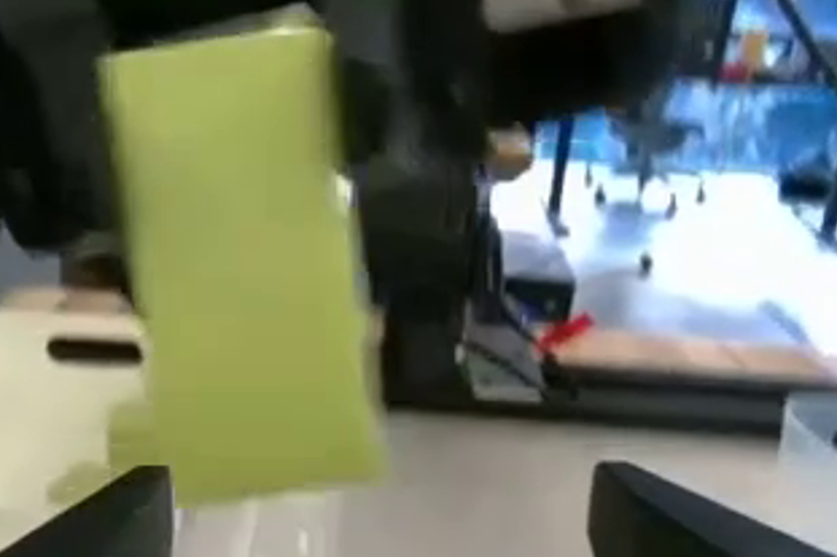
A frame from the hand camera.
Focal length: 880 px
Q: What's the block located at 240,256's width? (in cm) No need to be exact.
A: 3 centimetres.
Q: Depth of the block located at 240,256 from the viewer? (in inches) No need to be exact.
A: 4 inches.
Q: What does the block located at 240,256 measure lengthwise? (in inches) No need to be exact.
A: 2 inches.
